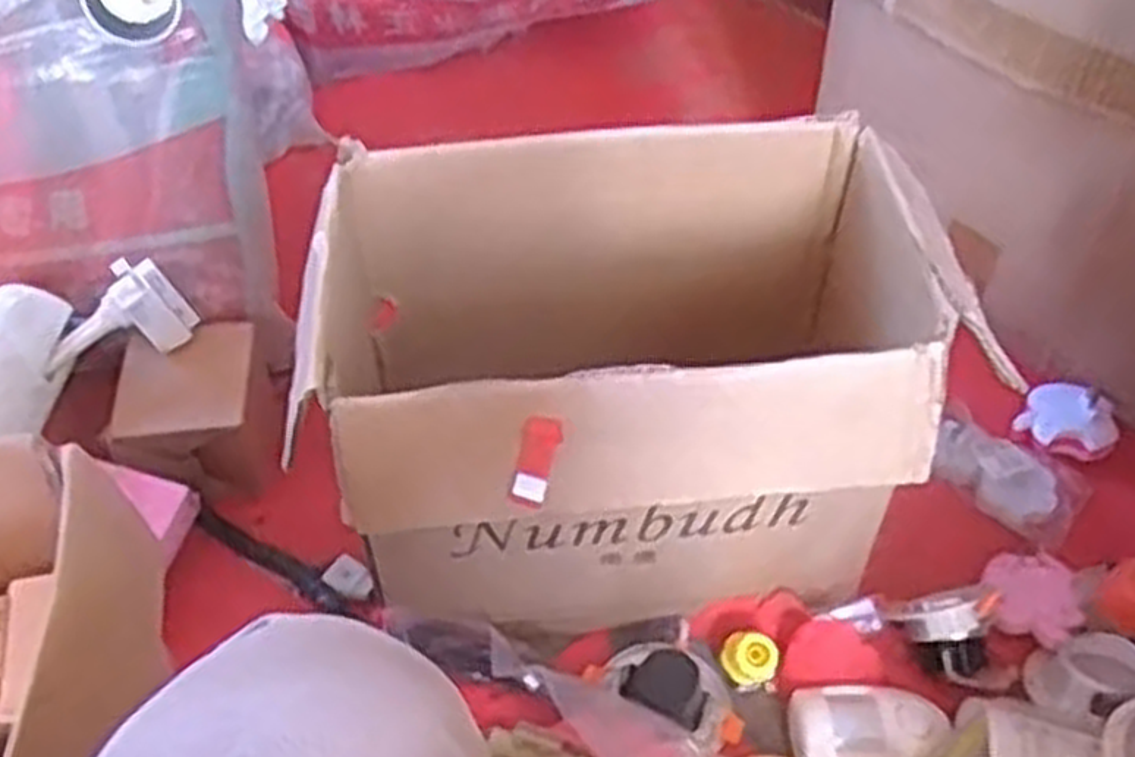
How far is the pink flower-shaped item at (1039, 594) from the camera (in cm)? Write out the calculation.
Opposite edges: (981, 582), (1075, 582)
True span ≈ 7.0 cm
Span in the image = 1075 - 981 = 94 px
Focal length ≈ 1170 px
Distance = focal length · true span / span in the image = 1170 · 7.0 / 94 = 87.1 cm
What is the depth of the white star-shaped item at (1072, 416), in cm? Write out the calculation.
Opposite edges: (1011, 427), (1118, 427)
True span ≈ 9.0 cm
Span in the image = 1118 - 1011 = 107 px
Distance = focal length · true span / span in the image = 1170 · 9.0 / 107 = 98.4 cm
